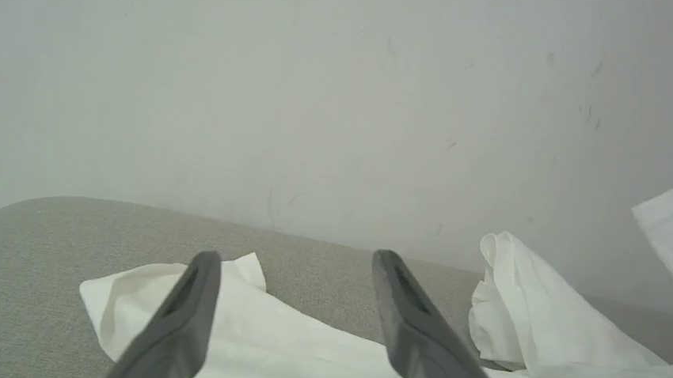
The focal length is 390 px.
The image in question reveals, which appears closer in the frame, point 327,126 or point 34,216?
point 34,216

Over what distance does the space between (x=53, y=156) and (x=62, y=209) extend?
206 millimetres

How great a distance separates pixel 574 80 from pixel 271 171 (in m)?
0.417

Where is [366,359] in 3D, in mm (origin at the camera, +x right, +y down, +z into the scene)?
(21, 117, 264)

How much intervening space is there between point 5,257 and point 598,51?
0.677 meters

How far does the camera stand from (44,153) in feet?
1.827

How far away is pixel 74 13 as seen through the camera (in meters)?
0.488

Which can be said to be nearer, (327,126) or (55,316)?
(55,316)

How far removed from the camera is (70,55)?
1.663 feet

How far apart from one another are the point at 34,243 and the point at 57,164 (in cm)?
28.8

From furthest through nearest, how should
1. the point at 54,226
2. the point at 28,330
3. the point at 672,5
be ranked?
the point at 672,5
the point at 54,226
the point at 28,330

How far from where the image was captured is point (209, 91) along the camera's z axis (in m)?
0.526

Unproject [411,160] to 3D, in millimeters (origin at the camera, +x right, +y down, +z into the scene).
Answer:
(104, -39, 559)

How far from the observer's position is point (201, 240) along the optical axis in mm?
393

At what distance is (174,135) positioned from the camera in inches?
21.59

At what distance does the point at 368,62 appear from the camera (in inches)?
20.17

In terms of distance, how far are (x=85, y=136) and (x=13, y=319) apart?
0.376 meters

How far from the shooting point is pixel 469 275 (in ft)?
1.482

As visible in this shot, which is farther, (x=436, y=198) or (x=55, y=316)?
(x=436, y=198)

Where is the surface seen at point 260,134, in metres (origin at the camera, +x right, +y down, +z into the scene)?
(-0.107, -0.076, 0.548)

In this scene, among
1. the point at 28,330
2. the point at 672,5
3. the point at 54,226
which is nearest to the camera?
the point at 28,330

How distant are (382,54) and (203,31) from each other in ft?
0.755

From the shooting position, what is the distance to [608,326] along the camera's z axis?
0.812 ft
